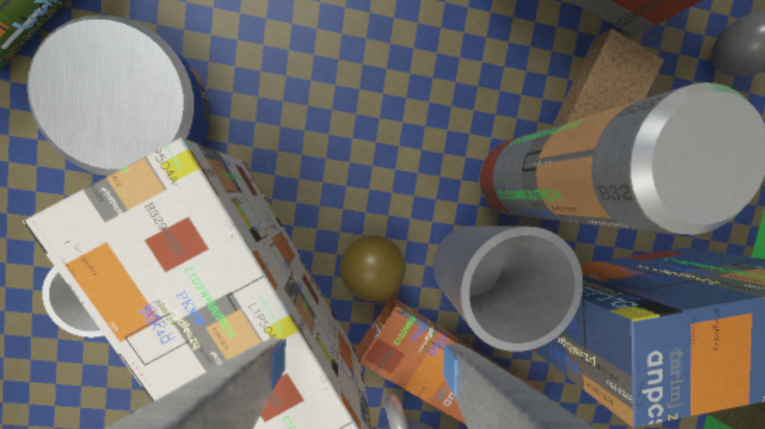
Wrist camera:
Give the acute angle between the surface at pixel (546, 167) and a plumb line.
roughly 0°
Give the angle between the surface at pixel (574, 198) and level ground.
roughly 90°
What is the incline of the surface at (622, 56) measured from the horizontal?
roughly 0°
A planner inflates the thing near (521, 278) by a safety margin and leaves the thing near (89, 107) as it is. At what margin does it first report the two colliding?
roughly 16.9 cm
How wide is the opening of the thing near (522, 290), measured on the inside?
roughly 6.0 cm
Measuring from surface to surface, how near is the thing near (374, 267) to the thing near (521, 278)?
roughly 2.3 cm
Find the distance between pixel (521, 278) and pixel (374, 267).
roughly 10.4 cm
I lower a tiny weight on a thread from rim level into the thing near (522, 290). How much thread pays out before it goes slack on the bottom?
roughly 7.0 cm
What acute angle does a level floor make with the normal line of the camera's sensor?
roughly 81°
